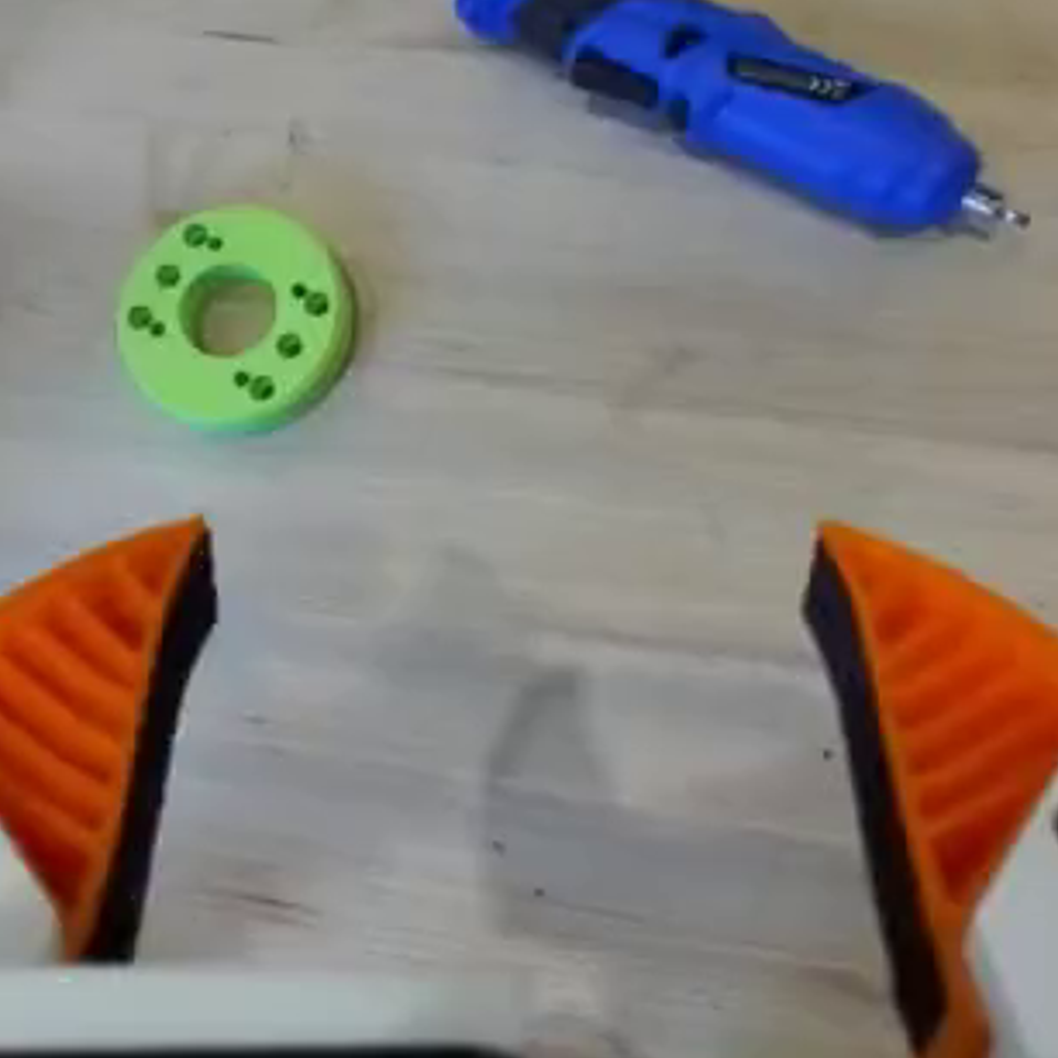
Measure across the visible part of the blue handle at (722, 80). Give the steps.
Real size ≈ 5.3 cm
Edge pixels: (690, 146), (755, 16)
Size in pixels = √((755 - 690)² + (146 - 16)²) = 145 px
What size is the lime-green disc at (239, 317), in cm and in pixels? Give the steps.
Real size ≈ 9.0 cm
Edge pixels: (155, 403), (318, 239)
Size in pixels = √((318 - 155)² + (403 - 239)²) = 231 px
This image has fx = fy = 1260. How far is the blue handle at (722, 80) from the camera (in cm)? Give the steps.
Depth = focal length · real size / size in pixels = 1260 · 5.3 / 145 = 46.1 cm
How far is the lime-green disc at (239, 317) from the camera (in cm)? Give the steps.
Depth = focal length · real size / size in pixels = 1260 · 9.0 / 231 = 49.1 cm
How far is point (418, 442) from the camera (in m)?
0.493
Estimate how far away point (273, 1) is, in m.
0.541
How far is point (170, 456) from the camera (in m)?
0.504
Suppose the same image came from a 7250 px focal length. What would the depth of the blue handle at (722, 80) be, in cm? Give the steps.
Depth = focal length · real size / size in pixels = 7250 · 5.3 / 145 = 265.0 cm
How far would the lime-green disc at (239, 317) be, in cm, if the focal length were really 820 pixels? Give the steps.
Depth = focal length · real size / size in pixels = 820 · 9.0 / 231 = 31.9 cm
